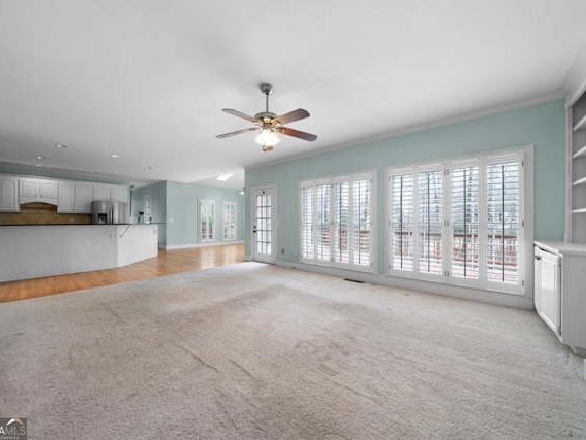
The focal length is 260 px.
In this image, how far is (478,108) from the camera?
11.8 feet

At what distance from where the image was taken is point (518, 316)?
3.12 m

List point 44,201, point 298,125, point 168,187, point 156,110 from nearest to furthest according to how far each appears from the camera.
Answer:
point 156,110 < point 298,125 < point 44,201 < point 168,187

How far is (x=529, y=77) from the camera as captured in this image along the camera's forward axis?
2.86m

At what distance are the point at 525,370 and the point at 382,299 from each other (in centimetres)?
183

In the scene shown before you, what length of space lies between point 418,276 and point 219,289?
10.7 ft

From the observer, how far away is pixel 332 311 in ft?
10.7

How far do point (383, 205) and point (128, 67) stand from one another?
4077 millimetres

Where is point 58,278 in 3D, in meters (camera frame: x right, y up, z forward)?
(-4.57, -1.14, 5.02)

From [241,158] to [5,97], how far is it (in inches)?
154

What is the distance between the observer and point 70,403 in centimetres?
159

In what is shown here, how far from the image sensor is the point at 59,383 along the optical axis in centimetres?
179

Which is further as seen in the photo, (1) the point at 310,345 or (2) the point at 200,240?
(2) the point at 200,240

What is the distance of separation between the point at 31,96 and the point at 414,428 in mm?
5017

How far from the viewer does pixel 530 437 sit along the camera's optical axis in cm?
141

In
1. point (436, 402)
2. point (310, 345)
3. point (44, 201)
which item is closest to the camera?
point (436, 402)

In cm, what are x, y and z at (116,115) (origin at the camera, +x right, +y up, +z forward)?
(-258, 152, 378)

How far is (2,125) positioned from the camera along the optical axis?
4.11m

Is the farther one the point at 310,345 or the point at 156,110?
the point at 156,110

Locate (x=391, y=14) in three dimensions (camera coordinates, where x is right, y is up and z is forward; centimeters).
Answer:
(74, 154, 196)

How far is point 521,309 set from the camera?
3378mm

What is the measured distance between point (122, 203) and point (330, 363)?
29.5ft

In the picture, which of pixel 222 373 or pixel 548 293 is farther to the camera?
pixel 548 293
